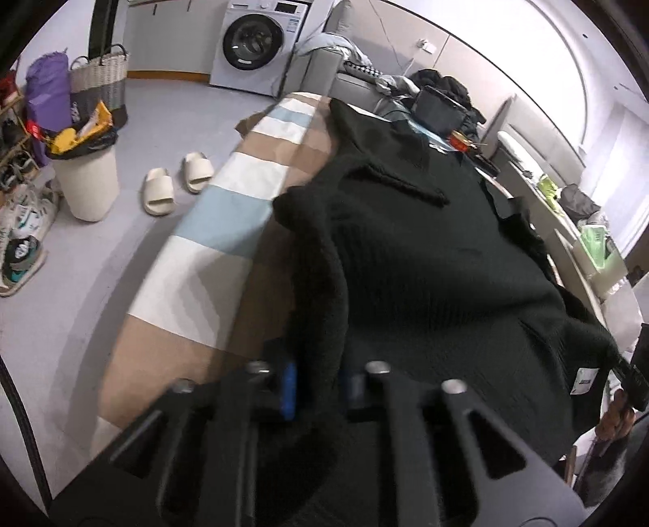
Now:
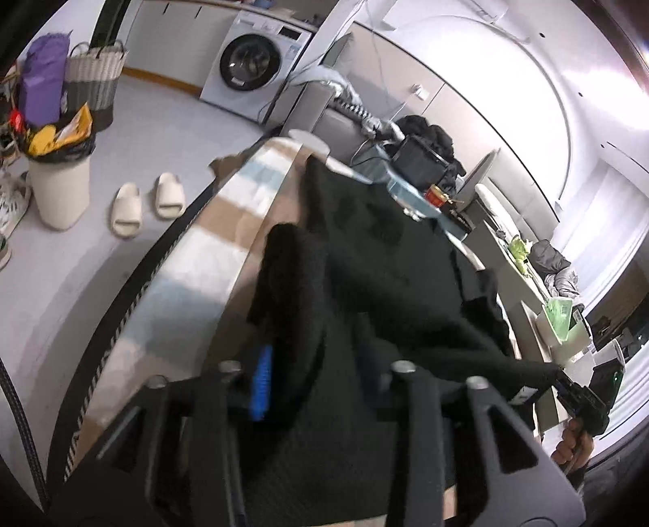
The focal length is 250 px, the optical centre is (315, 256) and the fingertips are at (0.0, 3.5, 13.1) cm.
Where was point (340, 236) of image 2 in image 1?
[372, 154]
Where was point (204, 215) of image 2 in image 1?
[241, 147]
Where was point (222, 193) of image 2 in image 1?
[256, 130]
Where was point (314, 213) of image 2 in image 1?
[345, 139]
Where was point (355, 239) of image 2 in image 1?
[385, 158]
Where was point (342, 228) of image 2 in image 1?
[372, 150]
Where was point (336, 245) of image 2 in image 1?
[369, 159]
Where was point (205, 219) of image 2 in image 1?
[244, 149]
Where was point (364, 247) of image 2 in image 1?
[396, 163]
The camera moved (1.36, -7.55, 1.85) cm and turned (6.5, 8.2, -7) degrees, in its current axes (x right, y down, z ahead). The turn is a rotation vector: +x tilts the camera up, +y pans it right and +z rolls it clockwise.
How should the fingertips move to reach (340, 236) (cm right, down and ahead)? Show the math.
Match in image 1: (372, 154)
Lens distortion: too large to triangulate
Depth ≈ 34.1 cm
Right of the camera = (x - centre x) × depth / focal length = (340 - 315) × 34.1 / 250 = 3.4 cm
Down from the camera = (y - centre y) × depth / focal length = (236 - 256) × 34.1 / 250 = -2.7 cm
Offset = (right, down, depth) - fingertips = (3.4, -2.7, 34.1) - (0.0, 3.5, 13.1) = (3.4, -6.2, 21.0) cm
Is that point where the fingertips would close? no
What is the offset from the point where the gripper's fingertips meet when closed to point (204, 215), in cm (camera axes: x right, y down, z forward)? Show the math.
Match in image 1: (241, 147)
Lens distortion: too large to triangulate
Depth ≈ 27.3 cm
Right of the camera ≈ -13.2 cm
Down from the camera ≈ -4.8 cm
Offset = (right, down, depth) - fingertips = (-13.2, -4.8, 27.3) - (0.0, 3.5, 13.1) = (-13.2, -8.3, 14.2) cm
Is that point where the fingertips would close? no
